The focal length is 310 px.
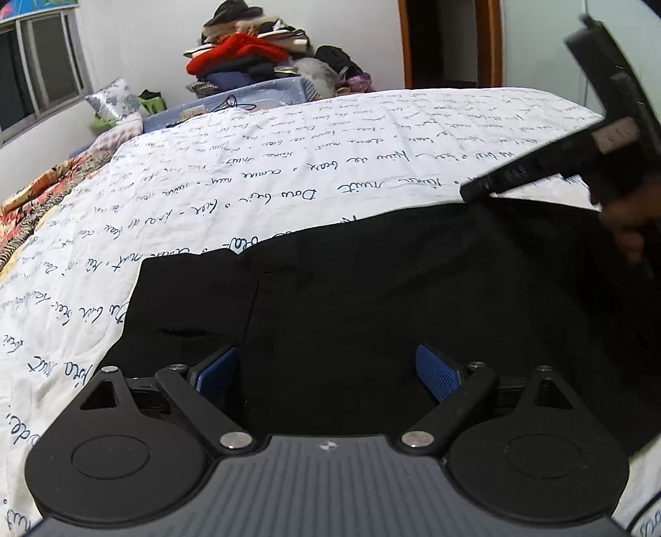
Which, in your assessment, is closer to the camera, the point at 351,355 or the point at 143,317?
the point at 351,355

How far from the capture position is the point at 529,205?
0.744 feet

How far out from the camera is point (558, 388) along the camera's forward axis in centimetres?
6.9

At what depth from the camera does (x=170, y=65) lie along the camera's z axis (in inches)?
82.57

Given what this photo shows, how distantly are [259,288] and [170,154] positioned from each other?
0.49 metres

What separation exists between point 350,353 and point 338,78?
8.149ft

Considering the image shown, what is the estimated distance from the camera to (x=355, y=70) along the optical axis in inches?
83.65

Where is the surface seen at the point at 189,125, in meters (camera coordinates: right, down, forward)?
(-0.376, -0.406, 0.708)

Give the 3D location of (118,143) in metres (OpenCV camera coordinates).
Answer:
(-0.918, -0.578, 1.040)

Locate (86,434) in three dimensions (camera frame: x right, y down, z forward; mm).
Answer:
(-57, 37, 49)

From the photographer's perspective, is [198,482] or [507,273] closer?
[198,482]

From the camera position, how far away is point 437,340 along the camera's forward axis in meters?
0.15

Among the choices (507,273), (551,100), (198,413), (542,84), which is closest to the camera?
(198,413)

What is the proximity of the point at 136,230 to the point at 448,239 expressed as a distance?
321mm

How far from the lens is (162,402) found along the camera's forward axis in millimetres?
84

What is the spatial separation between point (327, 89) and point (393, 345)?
2.34 meters

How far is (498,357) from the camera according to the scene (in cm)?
13.9

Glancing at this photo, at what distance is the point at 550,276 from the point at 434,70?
444.7 cm

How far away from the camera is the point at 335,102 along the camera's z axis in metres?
0.63

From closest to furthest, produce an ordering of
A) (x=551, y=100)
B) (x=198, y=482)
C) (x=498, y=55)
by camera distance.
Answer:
(x=198, y=482), (x=551, y=100), (x=498, y=55)

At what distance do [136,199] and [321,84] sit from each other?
206.1 cm

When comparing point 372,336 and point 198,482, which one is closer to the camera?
point 198,482

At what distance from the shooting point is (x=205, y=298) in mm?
190
